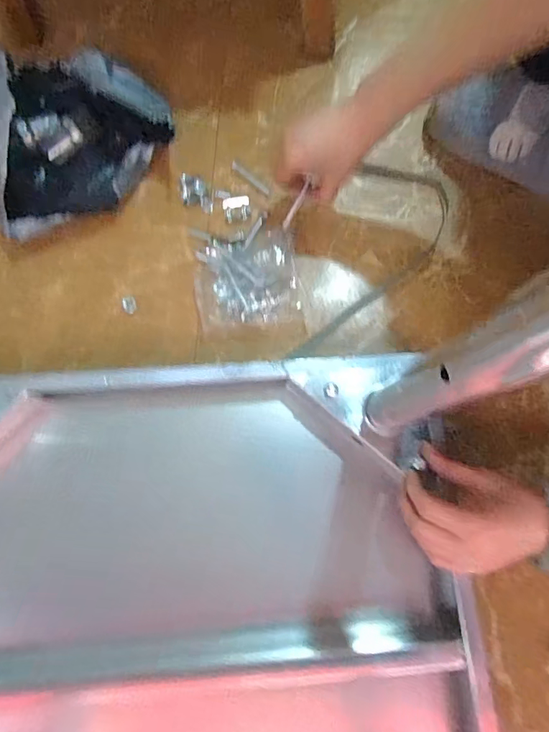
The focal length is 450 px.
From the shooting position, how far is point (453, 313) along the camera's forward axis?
0.460m

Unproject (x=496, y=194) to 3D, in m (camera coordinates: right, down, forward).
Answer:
(0.253, -0.196, 0.502)

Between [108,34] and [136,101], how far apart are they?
175mm

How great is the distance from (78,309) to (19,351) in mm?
71

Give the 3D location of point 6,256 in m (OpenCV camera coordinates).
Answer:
(-0.289, -0.119, 0.474)

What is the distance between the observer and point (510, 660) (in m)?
0.397

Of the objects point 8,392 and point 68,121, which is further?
point 68,121

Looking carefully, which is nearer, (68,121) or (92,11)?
(68,121)

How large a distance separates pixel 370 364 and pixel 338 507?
0.149 m

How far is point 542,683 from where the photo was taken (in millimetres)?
390

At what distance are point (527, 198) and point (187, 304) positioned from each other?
0.398 meters

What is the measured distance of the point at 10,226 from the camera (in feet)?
1.469

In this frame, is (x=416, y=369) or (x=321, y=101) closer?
(x=416, y=369)

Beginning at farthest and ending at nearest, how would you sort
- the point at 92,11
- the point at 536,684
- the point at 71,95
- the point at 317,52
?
the point at 317,52
the point at 92,11
the point at 71,95
the point at 536,684

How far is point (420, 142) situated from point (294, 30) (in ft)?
0.754

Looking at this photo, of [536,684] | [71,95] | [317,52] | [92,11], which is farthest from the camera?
[317,52]

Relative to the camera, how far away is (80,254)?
476 millimetres

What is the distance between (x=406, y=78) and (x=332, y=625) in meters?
0.472

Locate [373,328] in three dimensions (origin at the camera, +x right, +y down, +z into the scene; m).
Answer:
(0.102, -0.039, 0.462)

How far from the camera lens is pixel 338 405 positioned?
1.327 feet

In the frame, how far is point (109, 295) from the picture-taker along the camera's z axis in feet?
1.536

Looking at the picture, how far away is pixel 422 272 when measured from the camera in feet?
1.558

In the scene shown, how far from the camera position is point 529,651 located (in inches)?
15.71
